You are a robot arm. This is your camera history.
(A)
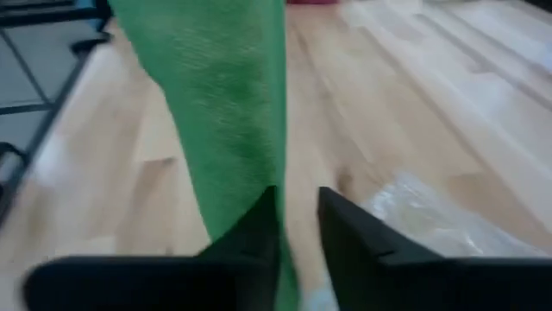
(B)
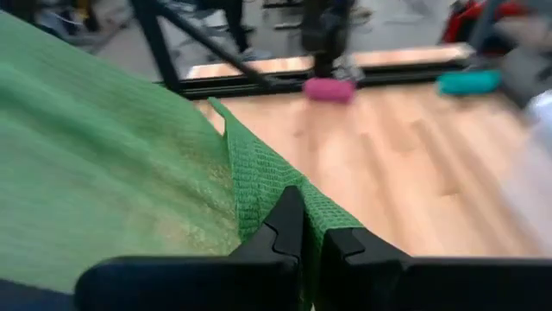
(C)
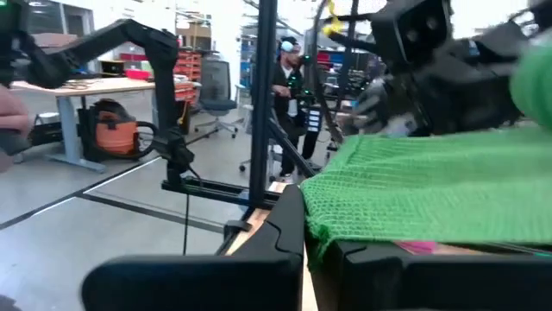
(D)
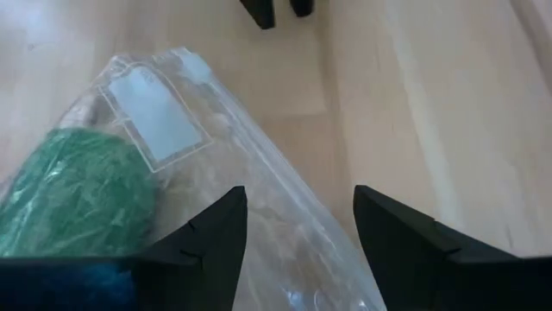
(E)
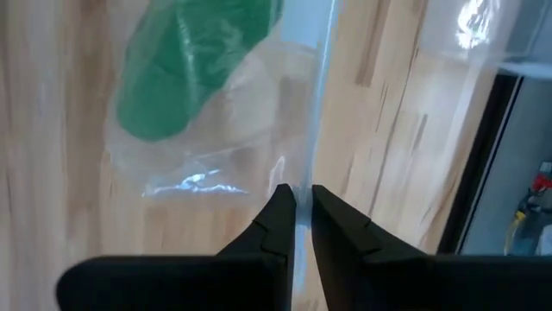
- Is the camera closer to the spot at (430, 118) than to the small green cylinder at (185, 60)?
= Nope
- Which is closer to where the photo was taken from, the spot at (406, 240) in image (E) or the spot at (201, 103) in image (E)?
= spot at (201, 103) in image (E)
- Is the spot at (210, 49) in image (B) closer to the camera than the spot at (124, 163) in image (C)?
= Yep
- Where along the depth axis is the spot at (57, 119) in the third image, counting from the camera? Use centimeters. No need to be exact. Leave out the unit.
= 305
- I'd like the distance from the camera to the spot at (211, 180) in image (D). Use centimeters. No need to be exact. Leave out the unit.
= 14
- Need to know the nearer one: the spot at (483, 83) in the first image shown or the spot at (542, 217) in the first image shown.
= spot at (542, 217) in the first image shown
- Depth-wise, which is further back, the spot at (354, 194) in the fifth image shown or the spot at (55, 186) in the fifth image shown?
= spot at (354, 194) in the fifth image shown
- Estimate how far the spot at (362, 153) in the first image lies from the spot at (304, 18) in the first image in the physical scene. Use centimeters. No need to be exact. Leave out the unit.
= 31
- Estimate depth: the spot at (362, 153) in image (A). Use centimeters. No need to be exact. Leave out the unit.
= 26
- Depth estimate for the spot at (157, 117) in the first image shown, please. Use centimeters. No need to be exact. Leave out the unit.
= 31
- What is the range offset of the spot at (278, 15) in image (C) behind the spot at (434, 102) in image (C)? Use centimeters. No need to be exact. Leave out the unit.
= 44
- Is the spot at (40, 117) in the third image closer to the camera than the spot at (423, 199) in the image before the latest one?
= Nope
